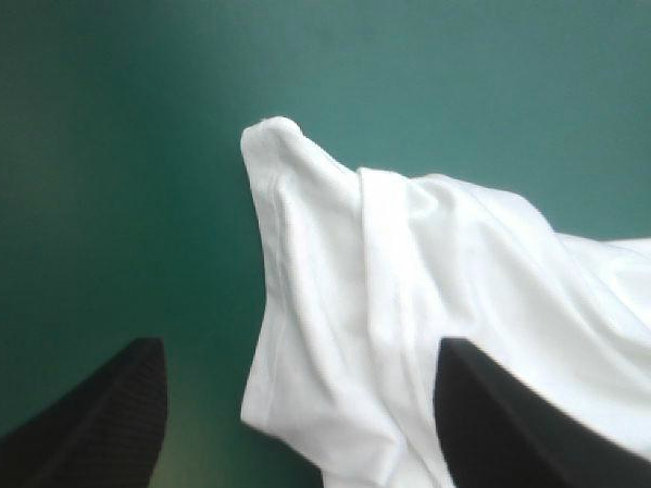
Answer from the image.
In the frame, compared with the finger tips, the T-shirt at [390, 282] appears higher.
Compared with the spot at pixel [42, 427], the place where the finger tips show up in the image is higher.
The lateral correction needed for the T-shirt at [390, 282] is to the right.
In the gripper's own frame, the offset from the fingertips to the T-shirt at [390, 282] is 4.9 cm right, 5.5 cm down and 16.0 cm forward.
